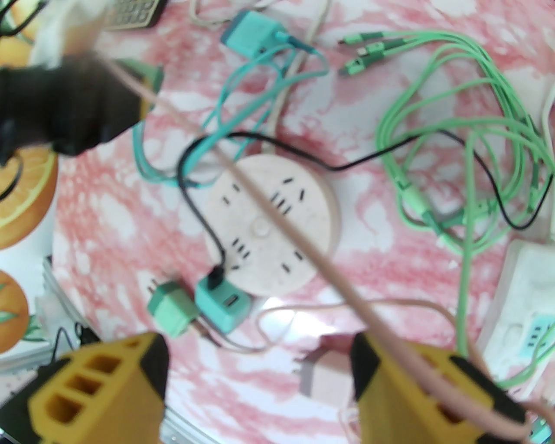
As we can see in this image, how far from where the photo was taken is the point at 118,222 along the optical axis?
32.6 centimetres

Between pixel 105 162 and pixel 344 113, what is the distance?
0.982 feet

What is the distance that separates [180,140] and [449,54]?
256mm

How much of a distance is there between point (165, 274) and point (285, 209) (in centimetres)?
16.5

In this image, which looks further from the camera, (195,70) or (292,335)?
(195,70)

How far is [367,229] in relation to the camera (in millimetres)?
196

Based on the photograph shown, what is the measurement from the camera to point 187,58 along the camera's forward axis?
10.55 inches

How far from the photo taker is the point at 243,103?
0.239m

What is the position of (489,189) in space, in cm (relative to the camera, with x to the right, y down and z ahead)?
(16.0, -1.5, 15.1)

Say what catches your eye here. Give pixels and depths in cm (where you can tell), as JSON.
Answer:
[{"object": "pink cable", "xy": [330, 272]}, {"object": "round socket", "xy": [269, 224], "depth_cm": 20.1}]

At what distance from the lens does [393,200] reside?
0.187 meters

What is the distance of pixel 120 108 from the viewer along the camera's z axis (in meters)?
0.171

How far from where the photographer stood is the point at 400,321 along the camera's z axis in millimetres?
184

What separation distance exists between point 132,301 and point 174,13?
36.1 cm

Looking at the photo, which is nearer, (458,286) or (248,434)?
(458,286)

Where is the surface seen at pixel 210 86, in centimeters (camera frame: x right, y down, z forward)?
(-4.7, -11.9, 25.4)

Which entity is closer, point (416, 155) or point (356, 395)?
point (356, 395)

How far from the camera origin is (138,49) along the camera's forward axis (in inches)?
12.16
